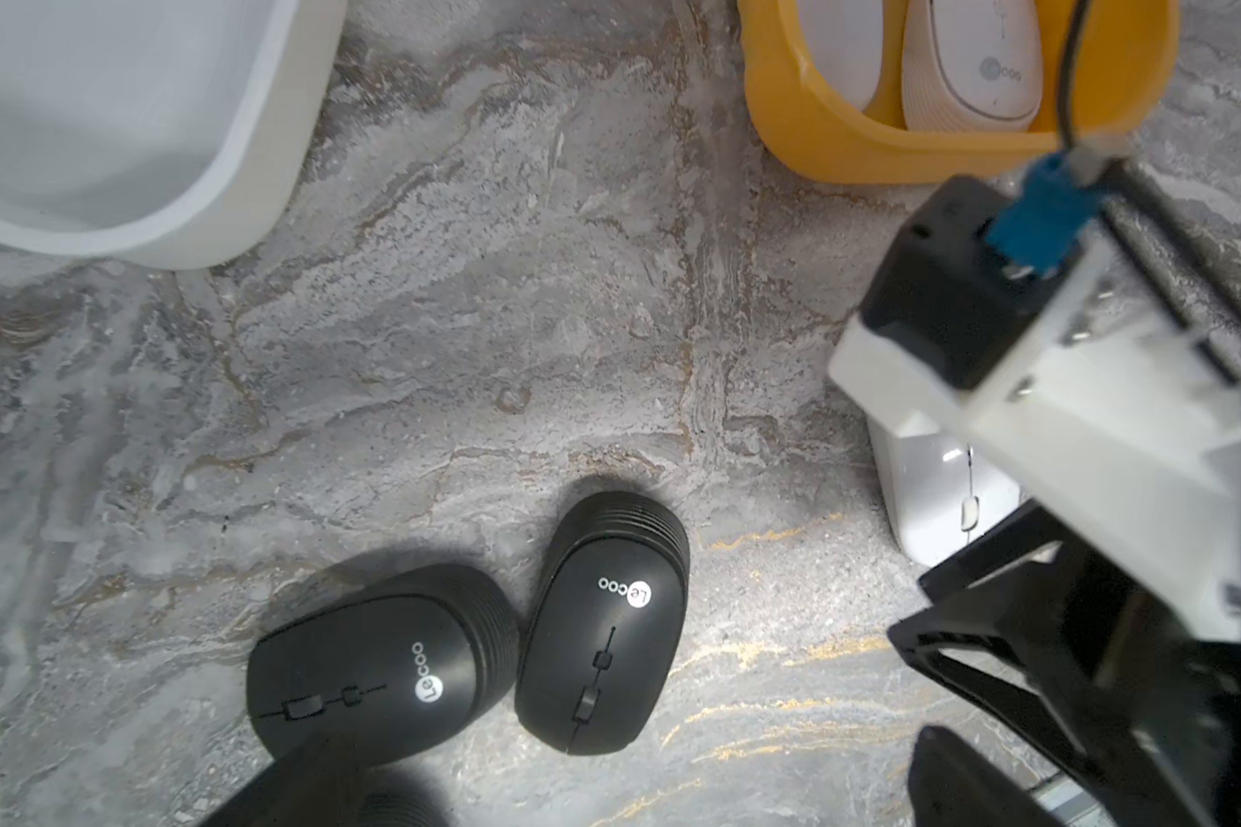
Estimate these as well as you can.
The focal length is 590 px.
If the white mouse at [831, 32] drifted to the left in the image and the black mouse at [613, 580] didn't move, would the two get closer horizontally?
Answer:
yes
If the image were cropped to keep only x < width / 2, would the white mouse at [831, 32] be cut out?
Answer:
yes
